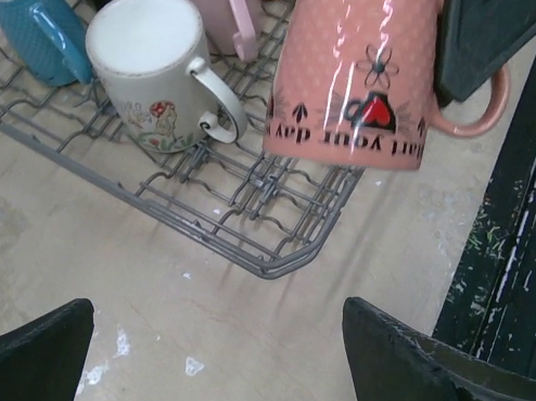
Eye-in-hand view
Would a block dropped immediately to the image-left of the cream mug at pixel (145, 44) crowd the space between the cream mug at pixel (145, 44) and the salmon mug at pixel (354, 100)?
Answer:
no
Would moving the cream mug at pixel (145, 44) rightward in the camera view bring it horizontally closer to the salmon mug at pixel (354, 100)?
Answer:
yes
With two side-by-side cameras at this spot, which would have the smaller pixel offset between views: the cream mug at pixel (145, 44) or the salmon mug at pixel (354, 100)?
Answer:
the cream mug
In a depth map where nearer surfaces are rendered brighter, which of the cream mug at pixel (145, 44) or the salmon mug at pixel (354, 100) would appear brighter?
Answer:
the salmon mug
